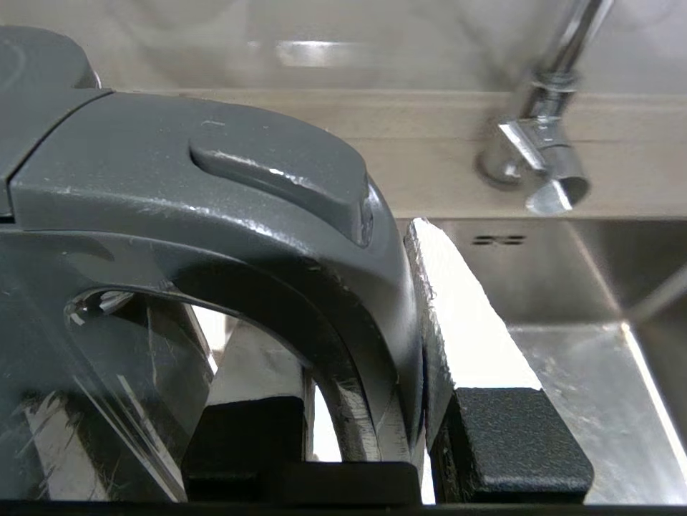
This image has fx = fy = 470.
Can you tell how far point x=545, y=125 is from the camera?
363 millimeters
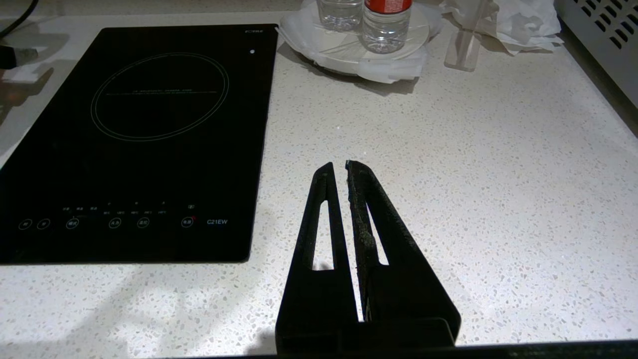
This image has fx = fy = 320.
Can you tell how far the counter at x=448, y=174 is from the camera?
371 millimeters
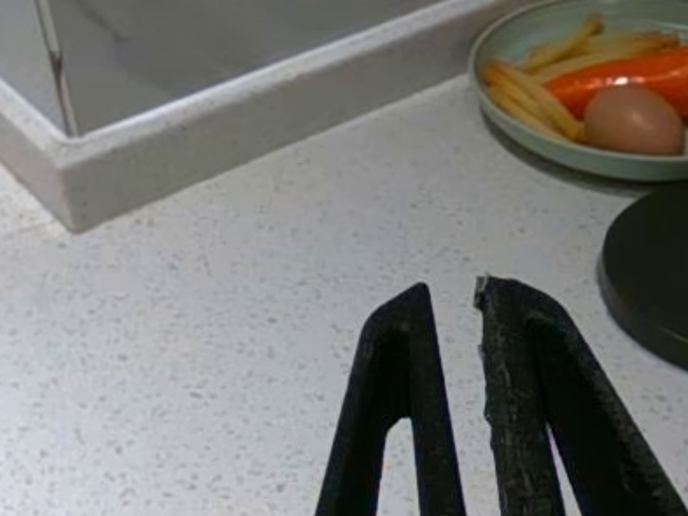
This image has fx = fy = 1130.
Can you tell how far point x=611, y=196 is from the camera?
586 millimeters
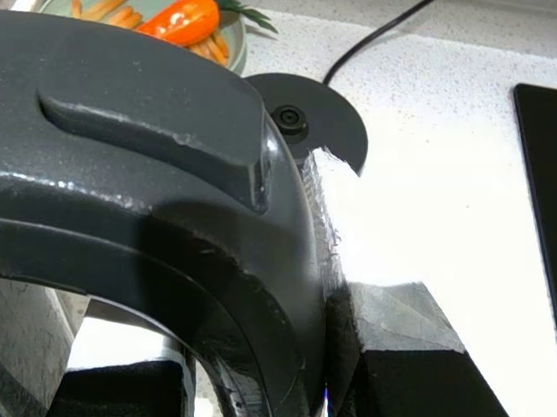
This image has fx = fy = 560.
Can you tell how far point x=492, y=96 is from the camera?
565 millimeters
